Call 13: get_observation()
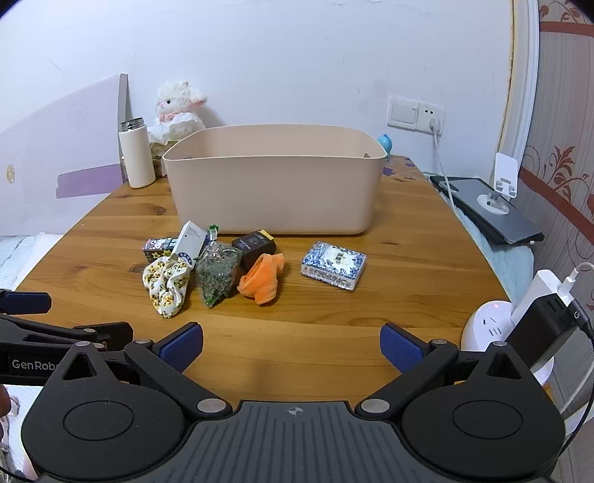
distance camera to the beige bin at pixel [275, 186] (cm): 32.8
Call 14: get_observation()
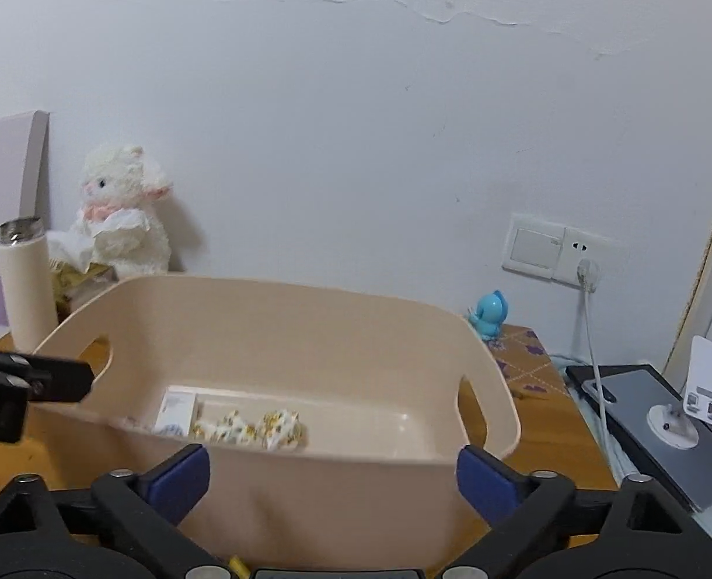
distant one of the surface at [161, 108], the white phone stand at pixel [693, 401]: surface at [161, 108]
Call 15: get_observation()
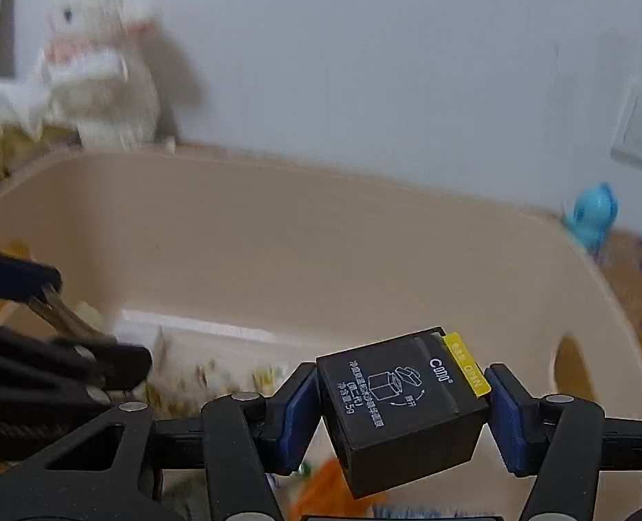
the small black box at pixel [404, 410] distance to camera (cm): 11.7
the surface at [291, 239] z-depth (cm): 29.9
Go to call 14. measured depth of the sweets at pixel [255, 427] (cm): 33.7
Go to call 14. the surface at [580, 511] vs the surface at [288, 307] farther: surface at [288, 307]
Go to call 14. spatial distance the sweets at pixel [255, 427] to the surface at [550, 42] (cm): 64.6
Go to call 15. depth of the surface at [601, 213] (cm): 45.5
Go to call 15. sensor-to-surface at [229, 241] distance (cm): 30.6
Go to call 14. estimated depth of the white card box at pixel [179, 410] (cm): 35.0
